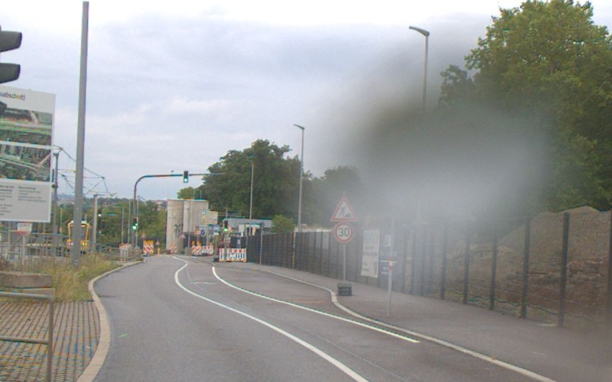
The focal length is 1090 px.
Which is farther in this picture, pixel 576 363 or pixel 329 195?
pixel 329 195

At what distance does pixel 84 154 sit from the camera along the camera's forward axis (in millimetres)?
42119

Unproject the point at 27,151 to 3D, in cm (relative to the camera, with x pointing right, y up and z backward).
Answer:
(-663, 90, -2627)

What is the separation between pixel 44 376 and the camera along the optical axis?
11812 mm

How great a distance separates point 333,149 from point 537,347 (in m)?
17.7

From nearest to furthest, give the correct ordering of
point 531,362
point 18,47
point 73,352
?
point 18,47
point 531,362
point 73,352

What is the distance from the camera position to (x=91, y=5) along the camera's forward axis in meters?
42.4

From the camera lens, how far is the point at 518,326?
19994 mm

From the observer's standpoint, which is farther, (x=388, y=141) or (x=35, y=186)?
(x=35, y=186)

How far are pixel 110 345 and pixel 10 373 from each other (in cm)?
425

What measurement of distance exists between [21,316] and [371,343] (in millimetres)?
7210

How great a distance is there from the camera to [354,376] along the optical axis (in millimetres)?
12734

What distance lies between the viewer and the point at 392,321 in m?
21.0

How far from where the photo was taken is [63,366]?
42.8 feet

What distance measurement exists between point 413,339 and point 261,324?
403 centimetres

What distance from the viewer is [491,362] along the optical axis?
14.1 metres

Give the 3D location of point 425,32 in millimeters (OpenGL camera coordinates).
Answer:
(3843, 4874, -35358)

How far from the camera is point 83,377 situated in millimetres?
12137

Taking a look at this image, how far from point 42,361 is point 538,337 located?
324 inches

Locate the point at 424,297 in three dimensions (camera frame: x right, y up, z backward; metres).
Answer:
(3.20, -2.77, -29.50)

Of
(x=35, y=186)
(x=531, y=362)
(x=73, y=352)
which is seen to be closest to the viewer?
(x=531, y=362)

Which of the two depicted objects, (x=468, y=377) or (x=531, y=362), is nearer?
(x=468, y=377)

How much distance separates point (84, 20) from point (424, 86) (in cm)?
1437
